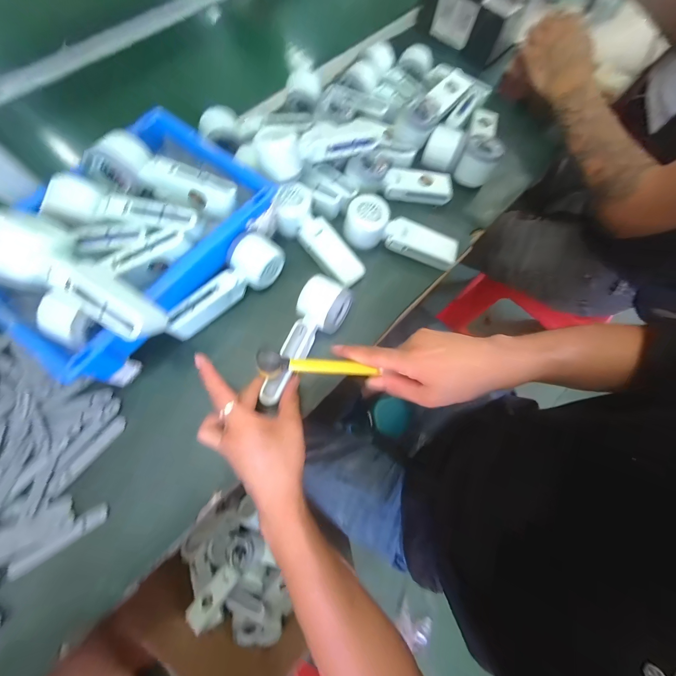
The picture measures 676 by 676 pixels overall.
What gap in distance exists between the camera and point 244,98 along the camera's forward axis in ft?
5.844

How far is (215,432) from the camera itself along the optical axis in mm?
328

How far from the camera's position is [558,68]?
1.640ft

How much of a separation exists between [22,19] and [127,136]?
111.1cm

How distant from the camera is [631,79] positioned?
617 millimetres

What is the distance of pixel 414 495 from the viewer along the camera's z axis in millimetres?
459

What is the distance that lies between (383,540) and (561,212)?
0.784m

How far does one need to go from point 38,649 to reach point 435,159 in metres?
0.772

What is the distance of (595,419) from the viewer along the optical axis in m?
0.340

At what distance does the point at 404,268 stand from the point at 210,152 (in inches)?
11.88

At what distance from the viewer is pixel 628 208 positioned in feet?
1.396

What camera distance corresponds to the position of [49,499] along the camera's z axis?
32.3 centimetres

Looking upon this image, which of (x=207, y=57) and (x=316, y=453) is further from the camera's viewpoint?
(x=207, y=57)

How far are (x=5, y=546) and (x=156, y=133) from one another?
0.511 metres

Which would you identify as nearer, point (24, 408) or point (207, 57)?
point (24, 408)

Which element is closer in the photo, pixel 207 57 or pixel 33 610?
pixel 33 610

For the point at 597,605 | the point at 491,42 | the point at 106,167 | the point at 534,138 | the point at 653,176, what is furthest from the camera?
the point at 491,42

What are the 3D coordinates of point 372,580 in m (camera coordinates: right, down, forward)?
(0.106, 0.755, 0.941)

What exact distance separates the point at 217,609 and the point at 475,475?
553mm

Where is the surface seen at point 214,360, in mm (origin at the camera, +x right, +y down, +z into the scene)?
(-164, 30, 400)

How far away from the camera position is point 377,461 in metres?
0.523

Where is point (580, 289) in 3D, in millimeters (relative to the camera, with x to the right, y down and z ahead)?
(520, -103, 646)

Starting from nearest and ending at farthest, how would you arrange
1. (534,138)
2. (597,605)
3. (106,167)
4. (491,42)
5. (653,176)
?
(597,605), (106,167), (653,176), (534,138), (491,42)
